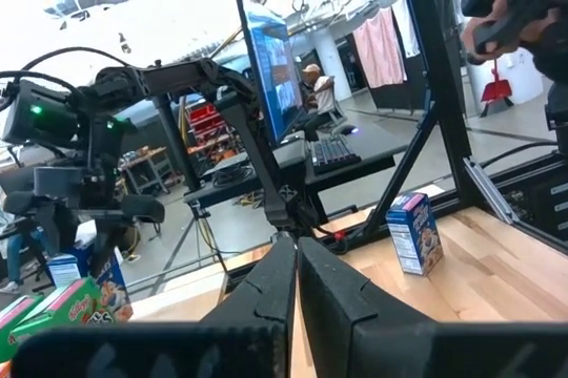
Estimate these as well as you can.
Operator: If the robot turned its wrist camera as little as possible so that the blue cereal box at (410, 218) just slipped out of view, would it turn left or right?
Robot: Left.
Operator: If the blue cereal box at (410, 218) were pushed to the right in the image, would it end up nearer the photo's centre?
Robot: No.
